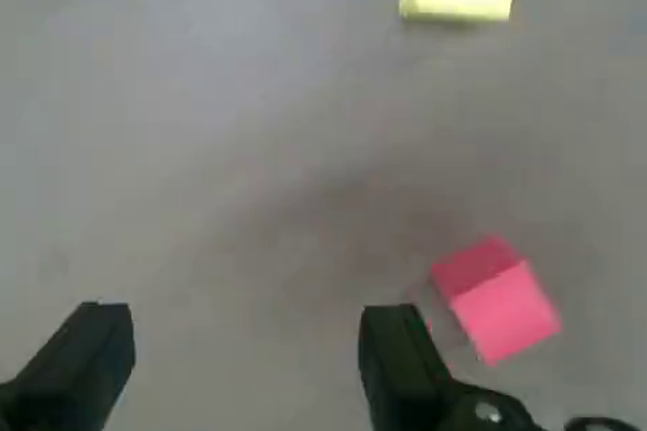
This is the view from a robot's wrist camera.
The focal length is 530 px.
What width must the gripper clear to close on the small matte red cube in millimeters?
61
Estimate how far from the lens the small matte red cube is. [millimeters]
374
